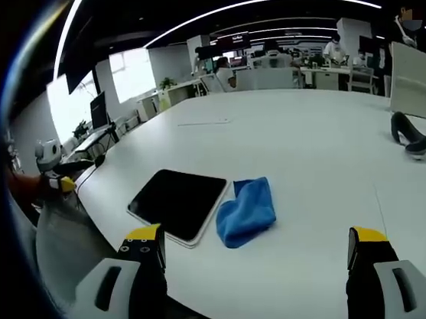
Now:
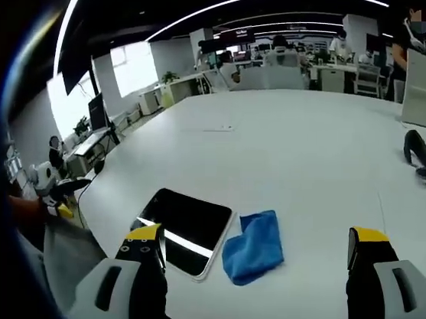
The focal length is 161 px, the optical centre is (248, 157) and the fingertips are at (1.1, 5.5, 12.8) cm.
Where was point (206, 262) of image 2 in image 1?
[199, 227]
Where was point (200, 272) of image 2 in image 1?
[194, 237]
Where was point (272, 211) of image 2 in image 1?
[264, 178]
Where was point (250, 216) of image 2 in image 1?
[243, 181]
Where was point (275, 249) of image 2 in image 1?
[268, 209]
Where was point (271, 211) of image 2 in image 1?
[263, 178]
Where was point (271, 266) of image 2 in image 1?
[264, 226]
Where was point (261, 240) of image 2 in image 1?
[253, 201]
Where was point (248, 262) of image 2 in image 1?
[241, 220]
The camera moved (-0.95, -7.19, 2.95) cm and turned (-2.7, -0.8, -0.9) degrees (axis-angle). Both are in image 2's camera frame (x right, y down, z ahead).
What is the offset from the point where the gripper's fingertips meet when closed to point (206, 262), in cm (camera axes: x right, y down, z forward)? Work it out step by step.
Match in image 1: (199, 227)
Lens distortion: too large to triangulate
Estimated depth ≈ 22.3 cm
Right of the camera ≈ -7.1 cm
Down from the camera ≈ 17.7 cm
Offset = (right, down, depth) - fingertips = (-7.1, 17.7, 22.3) - (1.1, 5.5, 12.8) = (-8.2, 12.2, 9.5) cm
Would closing now pinch that exact spot? no
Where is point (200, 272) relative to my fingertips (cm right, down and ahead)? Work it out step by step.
Match in image 1: (194, 237)
Lens distortion: too large to triangulate
Estimated depth ≈ 20.7 cm
Right of the camera ≈ -7.8 cm
Down from the camera ≈ 19.1 cm
Offset = (right, down, depth) - fingertips = (-7.8, 19.1, 20.7) - (1.1, 5.5, 12.8) = (-8.9, 13.6, 7.9) cm
Would closing now pinch that exact spot? no
